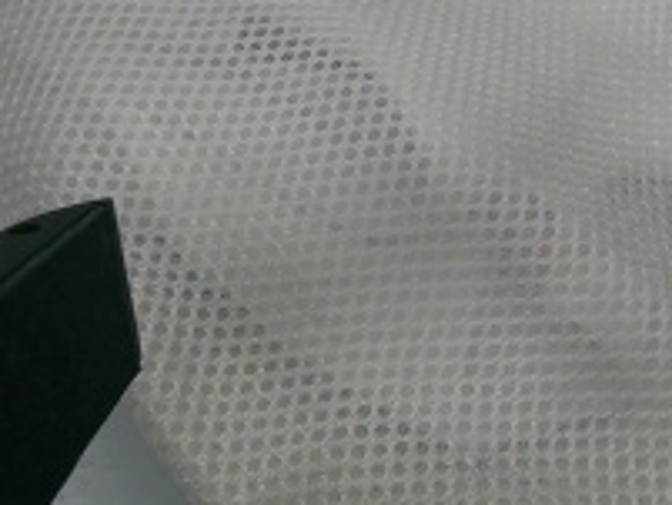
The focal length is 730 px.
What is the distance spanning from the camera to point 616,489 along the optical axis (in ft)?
0.457

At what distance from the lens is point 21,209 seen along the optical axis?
16.8cm

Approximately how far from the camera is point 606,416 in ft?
0.484

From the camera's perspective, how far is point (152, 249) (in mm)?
158

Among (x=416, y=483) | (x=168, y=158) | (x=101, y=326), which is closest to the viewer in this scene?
(x=101, y=326)

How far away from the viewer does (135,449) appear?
0.174 meters

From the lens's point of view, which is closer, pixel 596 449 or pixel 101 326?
pixel 101 326

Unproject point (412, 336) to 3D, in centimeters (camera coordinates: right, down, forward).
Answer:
(1.7, 1.8, 15.3)

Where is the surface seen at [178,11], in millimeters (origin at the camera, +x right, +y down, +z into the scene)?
(-39, -60, 187)

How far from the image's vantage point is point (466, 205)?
0.165 metres

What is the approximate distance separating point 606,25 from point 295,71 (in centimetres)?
9.6

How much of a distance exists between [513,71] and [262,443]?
0.116 metres

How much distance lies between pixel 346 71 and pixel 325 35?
0.014 m

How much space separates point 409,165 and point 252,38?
5.3 cm

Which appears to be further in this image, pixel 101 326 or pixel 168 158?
pixel 168 158

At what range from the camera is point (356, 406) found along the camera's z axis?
14.5 cm

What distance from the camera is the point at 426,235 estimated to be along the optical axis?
6.37 inches

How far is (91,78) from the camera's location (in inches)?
6.94

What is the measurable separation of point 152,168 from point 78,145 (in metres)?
0.018

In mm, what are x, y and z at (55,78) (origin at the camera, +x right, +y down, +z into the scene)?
(-64, -41, 178)

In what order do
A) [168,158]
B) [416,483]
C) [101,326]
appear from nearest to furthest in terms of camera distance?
[101,326], [416,483], [168,158]

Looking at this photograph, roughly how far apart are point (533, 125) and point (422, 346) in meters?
0.068

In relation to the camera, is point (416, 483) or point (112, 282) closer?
point (112, 282)
